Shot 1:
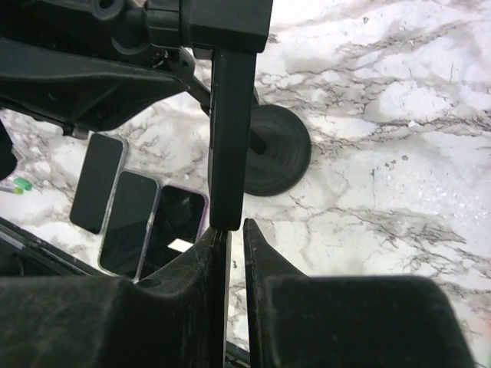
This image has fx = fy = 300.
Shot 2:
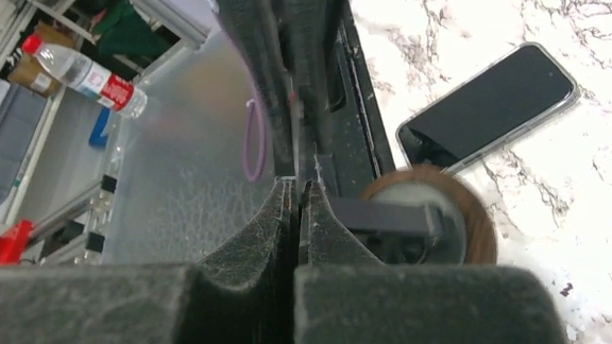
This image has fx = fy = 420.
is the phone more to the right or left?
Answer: right
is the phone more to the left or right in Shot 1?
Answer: left
